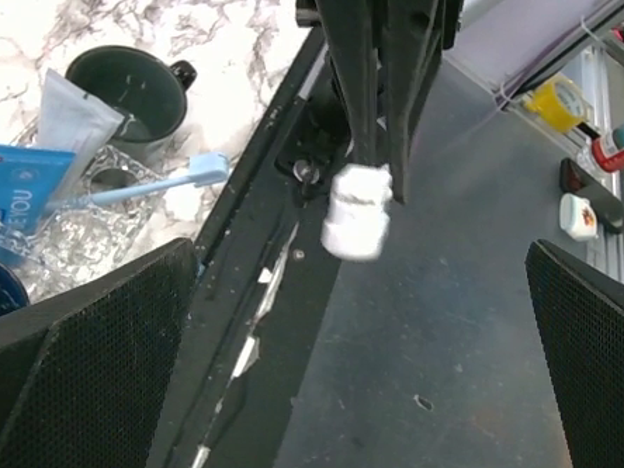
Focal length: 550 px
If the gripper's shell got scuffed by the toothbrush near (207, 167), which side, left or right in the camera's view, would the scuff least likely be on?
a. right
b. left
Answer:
a
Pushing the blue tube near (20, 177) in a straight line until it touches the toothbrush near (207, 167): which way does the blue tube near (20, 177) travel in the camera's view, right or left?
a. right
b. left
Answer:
a
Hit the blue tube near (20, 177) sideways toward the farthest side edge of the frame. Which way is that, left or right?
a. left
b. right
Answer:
b
